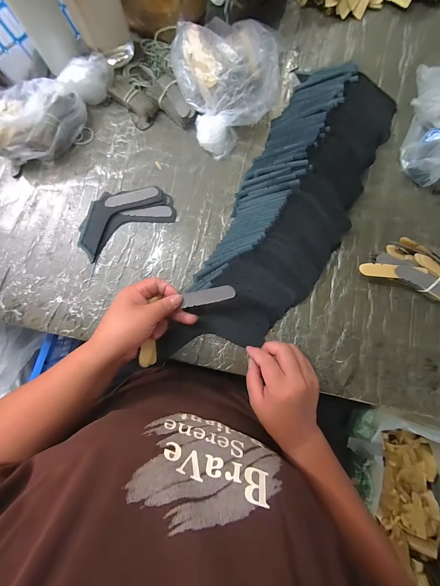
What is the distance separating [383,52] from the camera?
0.40 meters

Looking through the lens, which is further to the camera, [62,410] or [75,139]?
[75,139]

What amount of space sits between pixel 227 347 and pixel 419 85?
0.49m

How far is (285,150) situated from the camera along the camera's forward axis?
0.34 metres

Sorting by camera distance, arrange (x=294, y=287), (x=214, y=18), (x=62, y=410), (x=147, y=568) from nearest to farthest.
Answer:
(x=147, y=568) < (x=62, y=410) < (x=294, y=287) < (x=214, y=18)

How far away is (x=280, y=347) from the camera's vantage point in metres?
0.31

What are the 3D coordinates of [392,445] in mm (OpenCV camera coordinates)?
(421, 366, 626)

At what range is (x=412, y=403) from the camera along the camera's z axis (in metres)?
0.35

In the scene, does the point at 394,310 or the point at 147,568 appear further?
the point at 394,310

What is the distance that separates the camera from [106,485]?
0.20 m

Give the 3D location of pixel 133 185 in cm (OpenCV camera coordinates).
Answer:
(-14.5, -18.3, 39.0)

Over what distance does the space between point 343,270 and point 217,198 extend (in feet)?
0.75

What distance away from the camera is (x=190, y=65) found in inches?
13.40

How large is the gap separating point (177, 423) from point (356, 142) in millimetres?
455

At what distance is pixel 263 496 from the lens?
227mm

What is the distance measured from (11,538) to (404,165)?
0.61 m

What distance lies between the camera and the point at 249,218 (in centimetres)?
36.5

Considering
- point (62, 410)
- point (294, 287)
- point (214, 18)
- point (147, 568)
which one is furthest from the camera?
point (214, 18)

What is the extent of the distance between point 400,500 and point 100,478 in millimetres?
715

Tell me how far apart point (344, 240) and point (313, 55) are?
345 mm

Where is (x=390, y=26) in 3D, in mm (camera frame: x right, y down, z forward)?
(312, -490, 401)

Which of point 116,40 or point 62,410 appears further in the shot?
point 116,40

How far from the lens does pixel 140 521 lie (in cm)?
19.0
